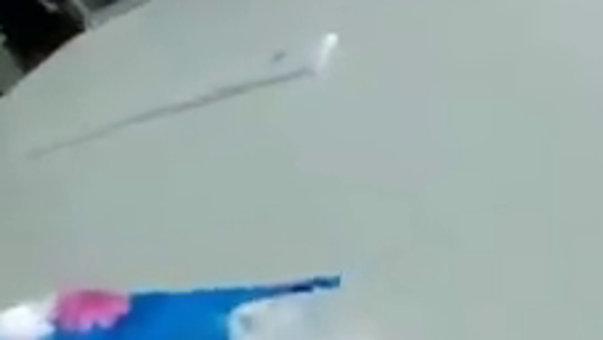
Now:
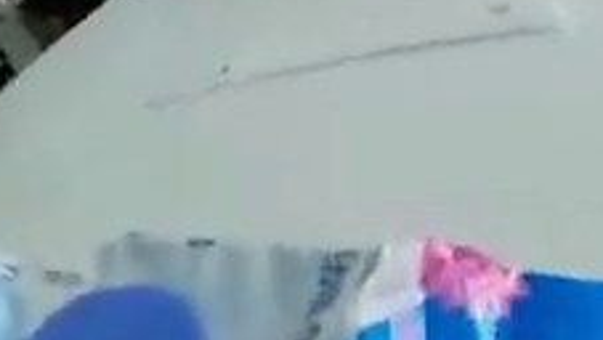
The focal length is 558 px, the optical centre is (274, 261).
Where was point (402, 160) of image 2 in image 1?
[131, 201]
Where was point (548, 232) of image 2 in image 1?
[178, 252]
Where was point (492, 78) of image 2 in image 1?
[229, 125]
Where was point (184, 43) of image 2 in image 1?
[77, 99]
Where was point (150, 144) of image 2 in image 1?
[16, 192]
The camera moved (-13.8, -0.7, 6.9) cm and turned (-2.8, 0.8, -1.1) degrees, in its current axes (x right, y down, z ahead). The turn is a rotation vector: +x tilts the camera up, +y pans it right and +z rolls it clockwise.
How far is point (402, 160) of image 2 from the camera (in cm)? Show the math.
Match in image 1: (131, 201)
Lens distortion: small
With the camera's turn undone = (131, 201) rotated by (2.8, -0.8, 1.1) degrees = (123, 170)
Disparity in x = 123 - 402 = -279 px
Pixels from centre = 123 - 274 = -151 px
Depth = (focal length * move right - pixels from centre * move ahead) / disparity = (558 * (-13.8) - (-151) * 6.9) / (-279) = (-7700.4 - (-1041.9)) / (-279) = -6658.5 / (-279) = 23.9 cm
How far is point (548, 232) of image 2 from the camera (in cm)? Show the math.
Match in image 1: (178, 252)
Lens distortion: too large to triangulate
Depth by eye ≈ 17.3 cm
